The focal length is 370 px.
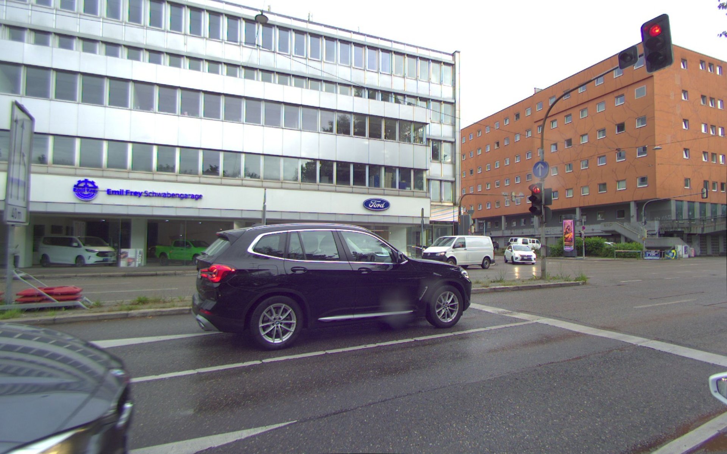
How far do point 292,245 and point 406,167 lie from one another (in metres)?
26.0

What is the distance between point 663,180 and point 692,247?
35.4 ft

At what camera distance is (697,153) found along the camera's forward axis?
53010 millimetres

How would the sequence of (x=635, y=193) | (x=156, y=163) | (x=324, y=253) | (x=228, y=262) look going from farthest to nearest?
(x=635, y=193) > (x=156, y=163) > (x=324, y=253) > (x=228, y=262)

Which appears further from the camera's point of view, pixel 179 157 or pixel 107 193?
pixel 179 157

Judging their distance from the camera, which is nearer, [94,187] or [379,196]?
[94,187]

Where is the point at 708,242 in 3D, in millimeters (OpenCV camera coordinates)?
(49238, 1719, 53625)

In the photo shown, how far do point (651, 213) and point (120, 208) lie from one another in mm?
61757

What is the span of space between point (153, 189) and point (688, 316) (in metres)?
24.1

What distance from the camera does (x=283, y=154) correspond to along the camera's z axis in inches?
988

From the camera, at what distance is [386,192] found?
90.5ft

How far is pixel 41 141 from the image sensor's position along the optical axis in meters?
21.9

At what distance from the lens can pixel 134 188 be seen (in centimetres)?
2159

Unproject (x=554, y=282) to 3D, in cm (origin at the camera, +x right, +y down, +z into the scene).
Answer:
(620, 167, 1227)

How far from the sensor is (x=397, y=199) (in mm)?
27946

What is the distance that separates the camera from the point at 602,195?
55.2 meters

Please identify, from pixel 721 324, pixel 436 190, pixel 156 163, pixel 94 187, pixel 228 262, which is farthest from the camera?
pixel 436 190

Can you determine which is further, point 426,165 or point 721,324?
point 426,165

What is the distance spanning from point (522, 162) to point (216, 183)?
61359 mm

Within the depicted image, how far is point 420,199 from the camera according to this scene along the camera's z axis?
94.0 ft

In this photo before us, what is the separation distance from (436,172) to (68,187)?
26.5 metres

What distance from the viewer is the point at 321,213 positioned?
25.7 meters

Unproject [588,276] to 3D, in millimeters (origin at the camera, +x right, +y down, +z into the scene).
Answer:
(8639, 1746, 14515)
